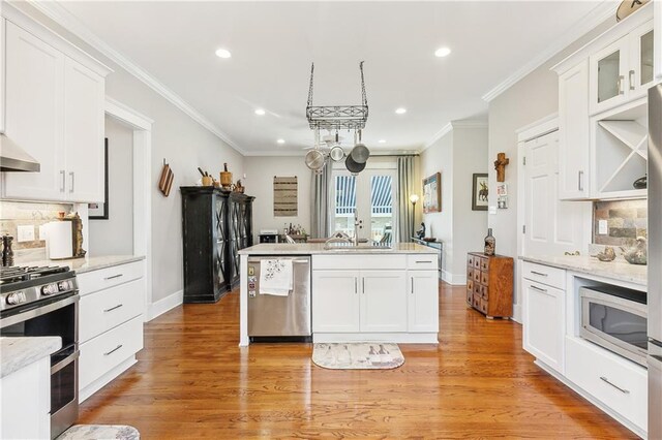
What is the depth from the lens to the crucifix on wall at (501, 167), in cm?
413.7
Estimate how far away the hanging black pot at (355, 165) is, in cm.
399.6
